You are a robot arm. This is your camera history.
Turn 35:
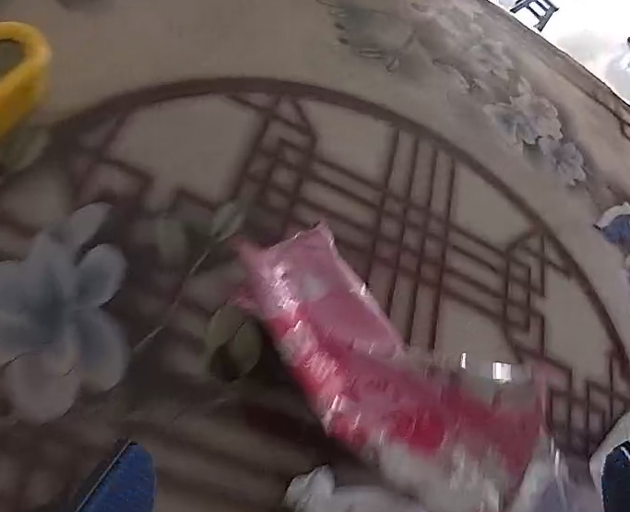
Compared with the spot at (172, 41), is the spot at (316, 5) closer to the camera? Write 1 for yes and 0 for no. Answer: 0
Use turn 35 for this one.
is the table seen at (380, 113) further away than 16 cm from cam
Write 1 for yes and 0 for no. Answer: 1
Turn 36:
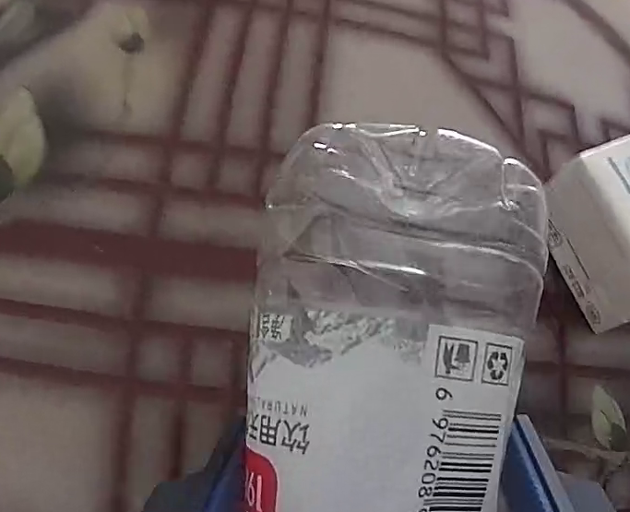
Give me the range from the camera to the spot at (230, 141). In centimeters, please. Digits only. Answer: 17.8
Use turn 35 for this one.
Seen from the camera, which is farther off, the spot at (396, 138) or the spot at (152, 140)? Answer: spot at (396, 138)
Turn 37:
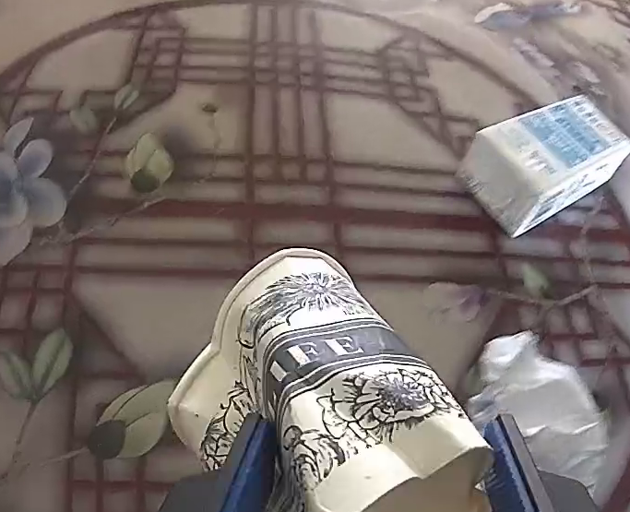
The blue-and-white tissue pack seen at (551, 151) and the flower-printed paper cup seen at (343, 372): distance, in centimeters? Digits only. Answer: 24.0
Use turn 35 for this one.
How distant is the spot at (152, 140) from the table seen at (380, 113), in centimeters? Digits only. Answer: 15.1
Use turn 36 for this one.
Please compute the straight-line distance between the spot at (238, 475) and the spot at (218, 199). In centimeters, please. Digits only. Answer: 9.1
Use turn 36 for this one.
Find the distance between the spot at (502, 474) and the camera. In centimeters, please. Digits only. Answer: 10.2
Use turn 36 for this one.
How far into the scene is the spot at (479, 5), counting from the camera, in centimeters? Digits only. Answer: 22.5
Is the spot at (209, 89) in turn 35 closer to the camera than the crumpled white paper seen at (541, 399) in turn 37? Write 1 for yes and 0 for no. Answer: 0
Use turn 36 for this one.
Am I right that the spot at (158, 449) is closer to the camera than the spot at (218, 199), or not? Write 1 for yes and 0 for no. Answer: 1
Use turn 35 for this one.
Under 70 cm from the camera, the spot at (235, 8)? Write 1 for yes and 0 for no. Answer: 1
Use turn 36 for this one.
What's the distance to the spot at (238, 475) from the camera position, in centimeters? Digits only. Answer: 10.1
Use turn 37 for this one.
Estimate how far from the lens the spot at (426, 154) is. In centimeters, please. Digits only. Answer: 33.4
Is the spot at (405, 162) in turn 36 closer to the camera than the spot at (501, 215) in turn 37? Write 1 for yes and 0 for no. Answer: 1
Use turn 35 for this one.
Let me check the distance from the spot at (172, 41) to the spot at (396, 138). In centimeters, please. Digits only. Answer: 15.1
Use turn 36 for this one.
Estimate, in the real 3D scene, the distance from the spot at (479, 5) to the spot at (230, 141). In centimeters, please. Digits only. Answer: 13.2
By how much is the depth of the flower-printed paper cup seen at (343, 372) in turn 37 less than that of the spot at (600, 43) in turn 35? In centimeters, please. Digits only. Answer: 251.8
